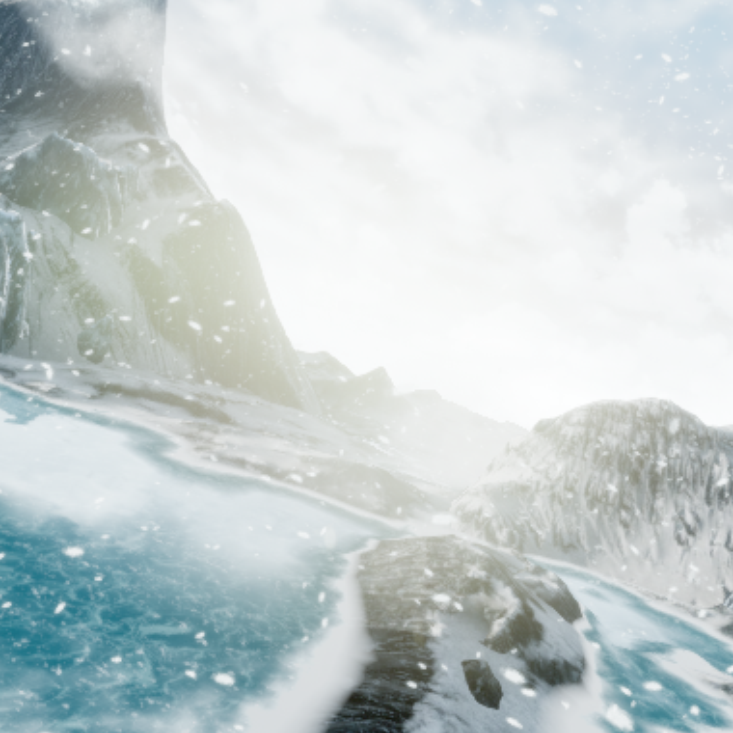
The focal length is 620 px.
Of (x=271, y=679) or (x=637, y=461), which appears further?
(x=637, y=461)

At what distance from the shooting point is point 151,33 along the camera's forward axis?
53.0m

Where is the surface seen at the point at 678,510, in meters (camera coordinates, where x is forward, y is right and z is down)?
(18.12, 9.19, 4.13)

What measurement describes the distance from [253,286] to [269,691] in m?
32.4

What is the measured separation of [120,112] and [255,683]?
45.5 metres

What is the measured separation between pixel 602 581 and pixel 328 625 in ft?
31.7

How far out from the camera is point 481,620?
8.92 meters

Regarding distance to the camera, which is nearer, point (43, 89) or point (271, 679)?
point (271, 679)

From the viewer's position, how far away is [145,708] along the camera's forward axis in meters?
6.02

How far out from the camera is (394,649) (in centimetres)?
781

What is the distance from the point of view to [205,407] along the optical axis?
22.4m

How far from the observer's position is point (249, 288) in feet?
121

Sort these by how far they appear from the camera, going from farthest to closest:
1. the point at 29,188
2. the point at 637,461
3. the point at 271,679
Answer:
1. the point at 29,188
2. the point at 637,461
3. the point at 271,679

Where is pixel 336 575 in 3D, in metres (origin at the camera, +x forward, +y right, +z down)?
(10.41, -0.43, 3.26)

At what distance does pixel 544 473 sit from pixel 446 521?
408cm

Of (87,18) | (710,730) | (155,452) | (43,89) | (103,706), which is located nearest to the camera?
(103,706)

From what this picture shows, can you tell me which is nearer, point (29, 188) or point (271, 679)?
point (271, 679)

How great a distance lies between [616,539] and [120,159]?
36063 mm

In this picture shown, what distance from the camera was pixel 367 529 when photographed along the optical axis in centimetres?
1446

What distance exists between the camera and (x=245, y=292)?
36210mm

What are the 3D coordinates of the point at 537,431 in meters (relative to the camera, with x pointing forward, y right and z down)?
(20.88, 5.82, 2.08)

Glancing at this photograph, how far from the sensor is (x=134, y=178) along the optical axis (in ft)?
121

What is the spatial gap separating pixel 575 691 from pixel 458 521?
801 centimetres
